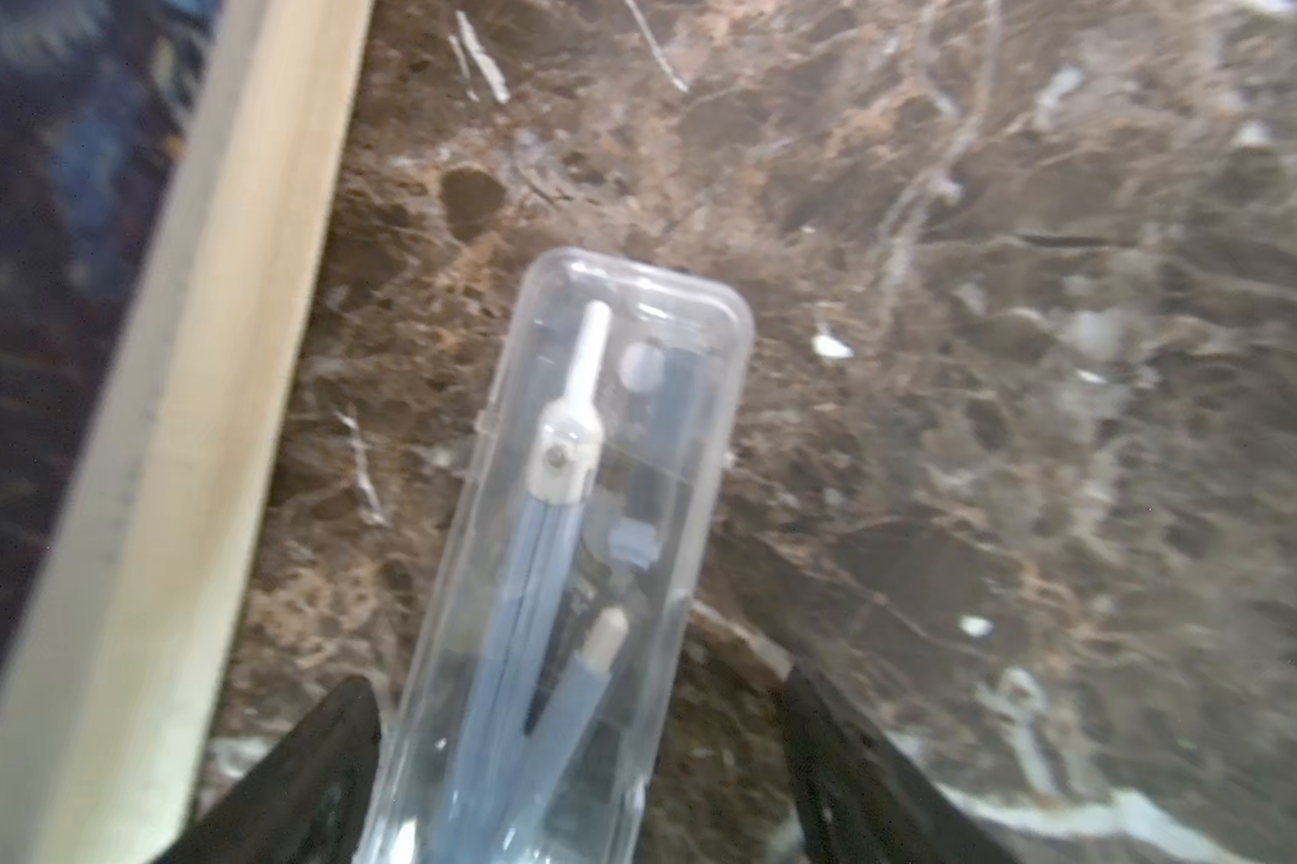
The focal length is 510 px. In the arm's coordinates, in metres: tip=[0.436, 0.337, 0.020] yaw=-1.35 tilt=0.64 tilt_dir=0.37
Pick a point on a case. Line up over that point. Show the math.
Case: pixel (521, 743)
Going straight down, the gripper lands at: (581, 691)
Offset right in the image: about -0.011 m
Offset up in the image: about -0.010 m
Image right, in the arm's axes = (cos(yaw), sin(yaw)) = (cos(-1.35), sin(-1.35)) = (0.219, -0.976)
Image up, in the arm's axes = (-sin(yaw), cos(yaw)) = (0.976, 0.219)
Move = offset right * image right + offset up * image up = -0.011 * (0.219, -0.976) + (-0.010) * (0.976, 0.219) = (-0.012, 0.009) m
New position = tip + move = (0.436, 0.337) + (-0.012, 0.009) = (0.424, 0.346) m
Length of the move = sqrt((-0.012)^2 + 0.009^2) = 0.015 m
Lined up before the move (within 0.02 m)? 0.015 < 0.02, so yes
